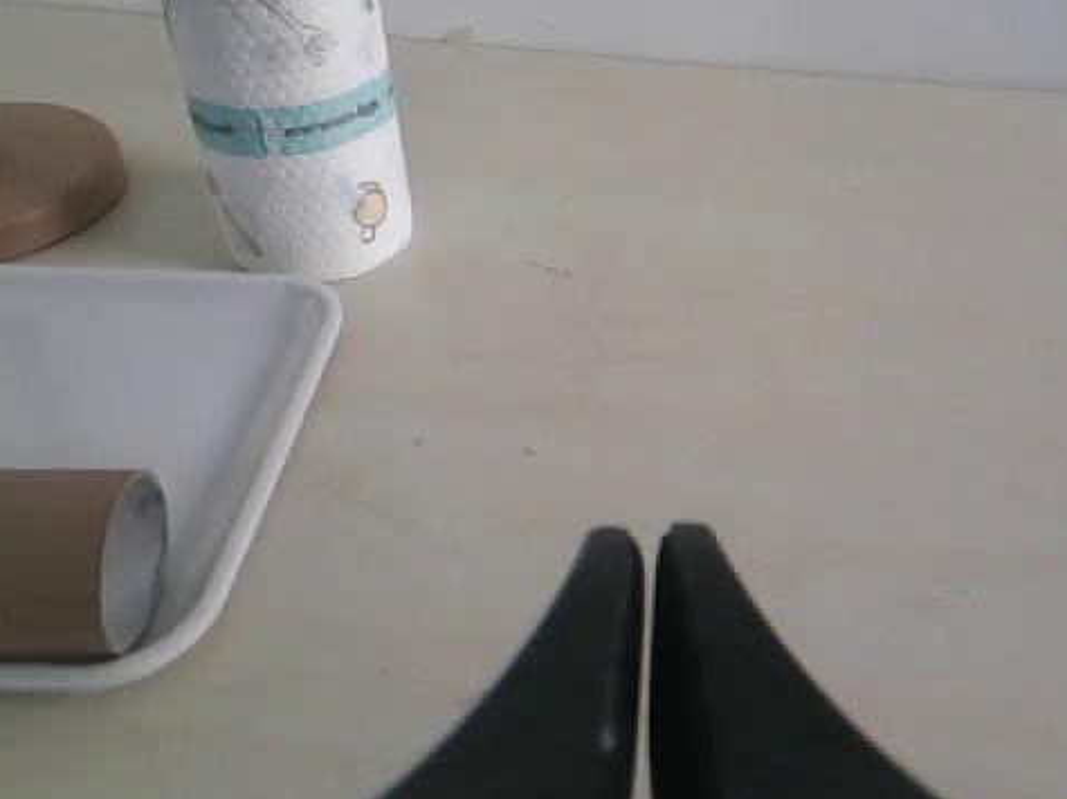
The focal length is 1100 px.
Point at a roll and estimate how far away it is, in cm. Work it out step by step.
Pixel: (284, 43)
Opposite edges: (177, 57), (381, 25)
Apparent size = √((381 - 177)² + (57 - 25)²) = 206 px
True size ≈ 7.6 cm
Distance from the camera = focal length · true size / apparent size = 1100 · 7.6 / 206 = 40.6 cm
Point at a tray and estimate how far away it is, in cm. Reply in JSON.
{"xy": [144, 380], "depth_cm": 41.1}
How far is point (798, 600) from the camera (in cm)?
33.6
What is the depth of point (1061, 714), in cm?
30.6
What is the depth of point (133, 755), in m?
0.290
